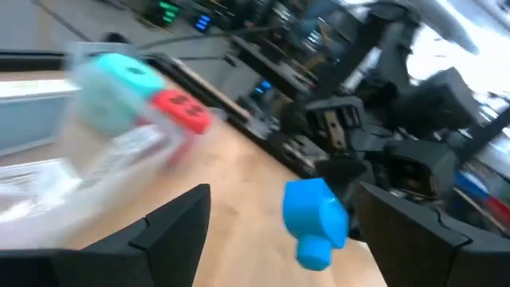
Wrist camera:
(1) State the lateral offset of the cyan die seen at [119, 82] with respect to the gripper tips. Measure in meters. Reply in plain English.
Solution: With respect to the gripper tips, the lateral displacement of the cyan die seen at [119, 82] is 0.174 m left.
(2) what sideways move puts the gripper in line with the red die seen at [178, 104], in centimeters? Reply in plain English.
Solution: The arm's lateral step to align the jaws with the red die seen at [178, 104] is 11.6 cm left.
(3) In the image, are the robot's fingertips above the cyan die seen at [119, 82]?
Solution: No.
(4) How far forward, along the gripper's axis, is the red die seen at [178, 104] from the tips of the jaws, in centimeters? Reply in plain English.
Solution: For the fingertips to be even with the red die seen at [178, 104], the arm must advance 24.3 cm.
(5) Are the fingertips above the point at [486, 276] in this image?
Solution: Yes.
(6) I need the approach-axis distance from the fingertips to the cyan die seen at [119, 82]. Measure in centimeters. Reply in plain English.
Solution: The axial distance from the jaws to the cyan die seen at [119, 82] is 21.6 cm.
